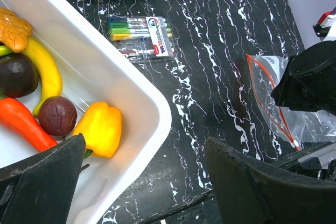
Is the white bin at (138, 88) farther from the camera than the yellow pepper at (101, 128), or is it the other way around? The yellow pepper.
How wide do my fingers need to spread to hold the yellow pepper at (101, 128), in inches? 2.6 in.
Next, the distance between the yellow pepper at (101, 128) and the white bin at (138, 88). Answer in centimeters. 9.0 cm.
